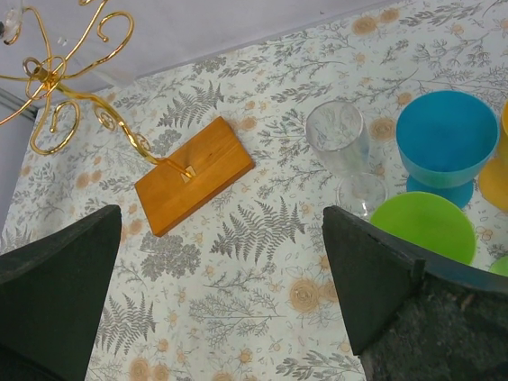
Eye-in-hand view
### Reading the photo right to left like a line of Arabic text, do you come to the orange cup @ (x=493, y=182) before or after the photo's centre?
before

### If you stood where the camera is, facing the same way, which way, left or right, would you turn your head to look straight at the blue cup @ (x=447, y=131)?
right

